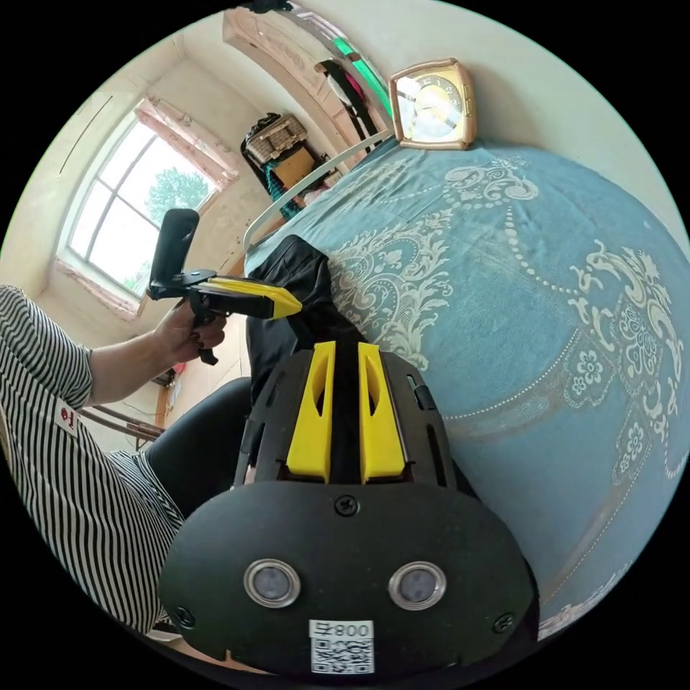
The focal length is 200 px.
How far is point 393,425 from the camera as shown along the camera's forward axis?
7.3 cm

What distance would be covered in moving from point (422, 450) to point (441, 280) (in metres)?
0.24

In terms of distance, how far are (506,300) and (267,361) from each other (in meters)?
0.35

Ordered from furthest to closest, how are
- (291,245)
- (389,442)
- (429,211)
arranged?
(291,245) > (429,211) > (389,442)

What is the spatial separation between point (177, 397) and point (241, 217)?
2.53 metres

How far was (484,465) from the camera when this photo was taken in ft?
0.45

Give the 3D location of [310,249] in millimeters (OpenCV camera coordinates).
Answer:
(-77, -208, 379)

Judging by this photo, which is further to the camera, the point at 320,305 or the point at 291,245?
the point at 291,245

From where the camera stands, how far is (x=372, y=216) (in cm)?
39.5

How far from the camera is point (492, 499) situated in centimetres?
11.8

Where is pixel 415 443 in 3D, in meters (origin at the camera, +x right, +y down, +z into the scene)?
(0.024, 0.033, 0.066)

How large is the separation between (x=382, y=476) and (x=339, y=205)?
655 millimetres

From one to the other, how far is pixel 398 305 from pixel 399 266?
2.98 inches

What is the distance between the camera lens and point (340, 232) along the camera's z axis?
0.43m

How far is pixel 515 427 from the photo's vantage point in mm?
137

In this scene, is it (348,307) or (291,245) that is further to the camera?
(291,245)

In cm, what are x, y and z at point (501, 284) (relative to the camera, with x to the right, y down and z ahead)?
(18.6, -8.1, 19.5)

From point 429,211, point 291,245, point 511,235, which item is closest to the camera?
point 511,235

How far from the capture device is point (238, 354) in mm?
1503

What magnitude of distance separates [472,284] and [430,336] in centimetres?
8.8

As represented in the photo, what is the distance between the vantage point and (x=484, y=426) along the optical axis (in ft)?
0.51

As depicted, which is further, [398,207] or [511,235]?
[398,207]

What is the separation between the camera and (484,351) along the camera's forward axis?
18.1 cm
